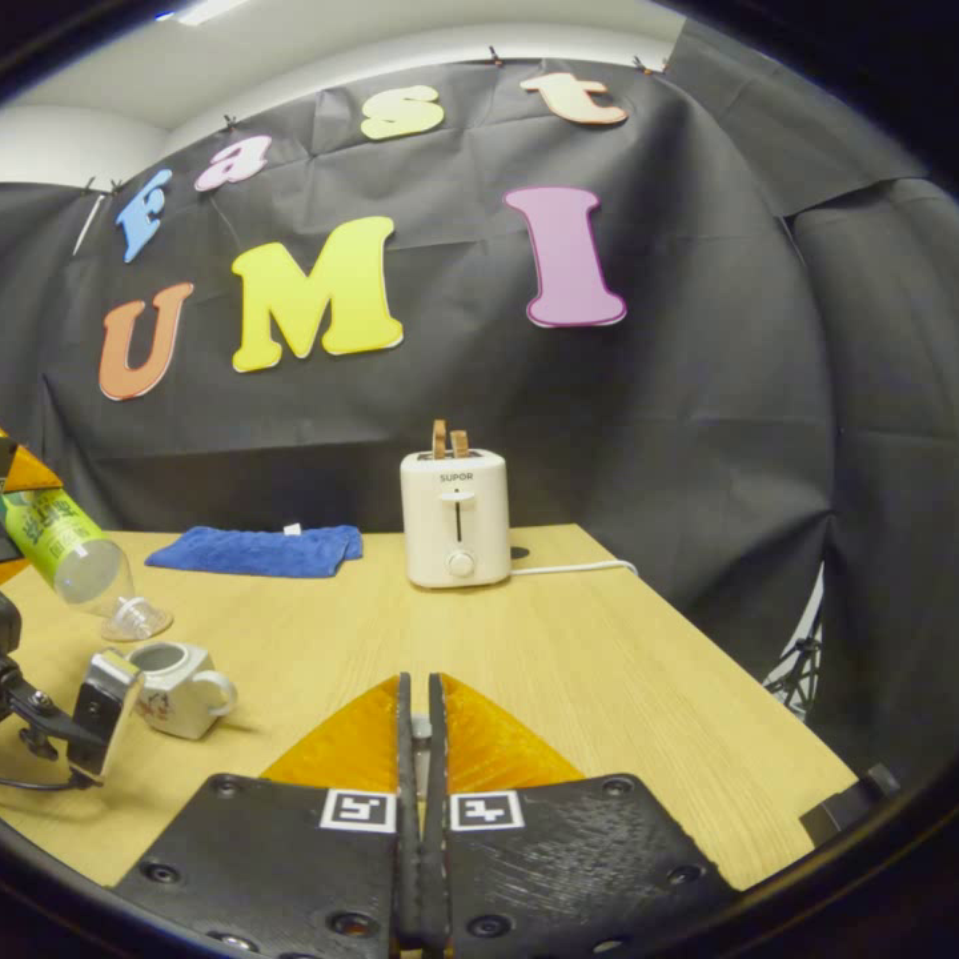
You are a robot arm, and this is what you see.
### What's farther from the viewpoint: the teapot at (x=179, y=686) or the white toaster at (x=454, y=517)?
the white toaster

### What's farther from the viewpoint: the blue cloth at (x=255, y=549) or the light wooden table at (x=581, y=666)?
the blue cloth

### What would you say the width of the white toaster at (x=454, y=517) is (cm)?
about 12.2 cm

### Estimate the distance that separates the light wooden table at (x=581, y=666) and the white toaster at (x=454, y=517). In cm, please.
about 24.5 cm

